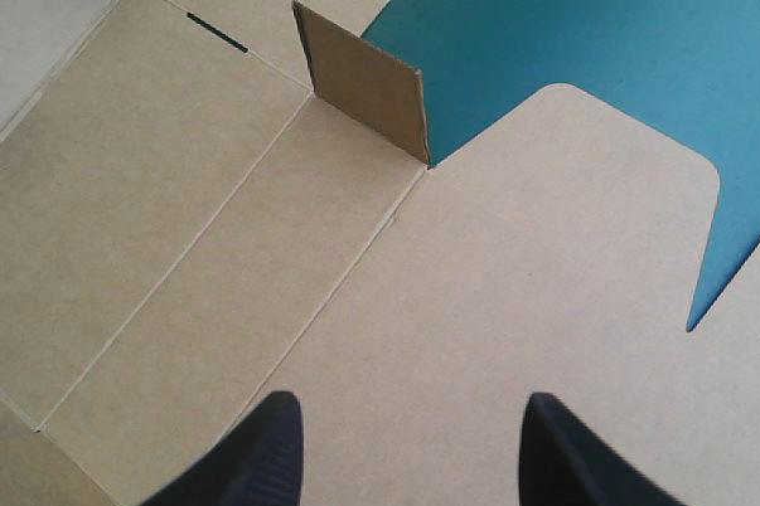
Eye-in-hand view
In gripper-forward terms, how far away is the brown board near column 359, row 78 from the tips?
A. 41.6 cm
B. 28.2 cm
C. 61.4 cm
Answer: B
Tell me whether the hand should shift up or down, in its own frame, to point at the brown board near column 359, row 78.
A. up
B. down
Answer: A
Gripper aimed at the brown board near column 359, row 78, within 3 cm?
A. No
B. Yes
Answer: A
